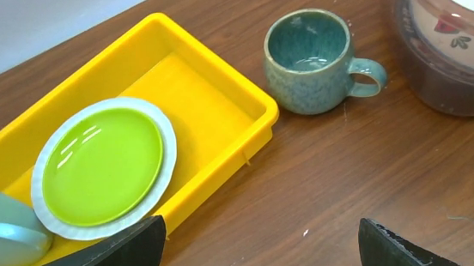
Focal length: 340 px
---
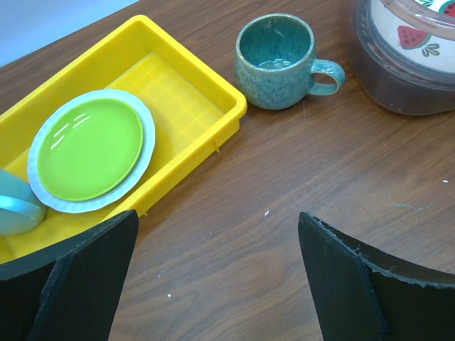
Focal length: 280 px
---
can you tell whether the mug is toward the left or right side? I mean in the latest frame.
Left
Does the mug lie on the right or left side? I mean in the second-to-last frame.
Right
